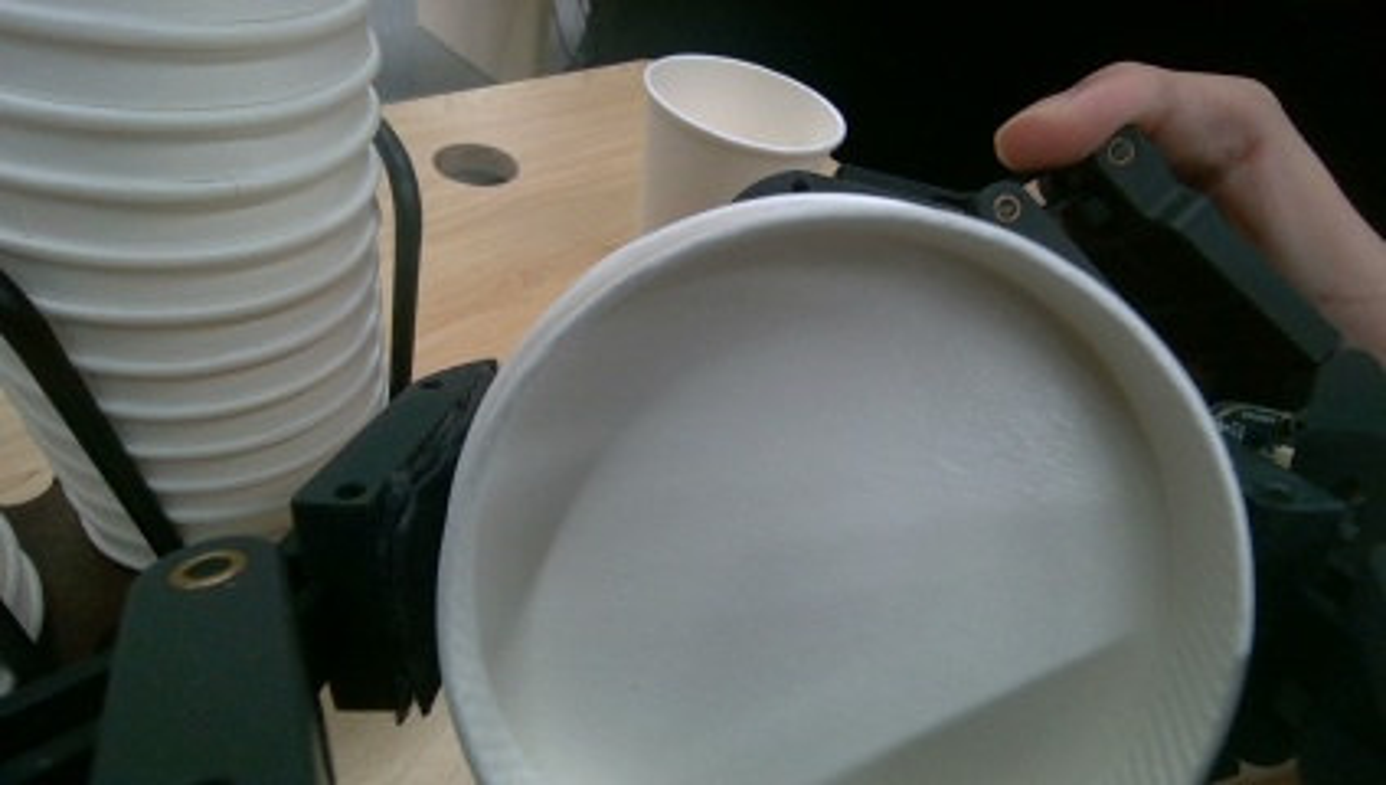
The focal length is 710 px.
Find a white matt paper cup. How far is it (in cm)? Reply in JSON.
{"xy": [851, 541], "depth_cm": 8.1}
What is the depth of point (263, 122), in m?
0.128
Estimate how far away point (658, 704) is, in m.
0.083
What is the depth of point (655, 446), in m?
0.080
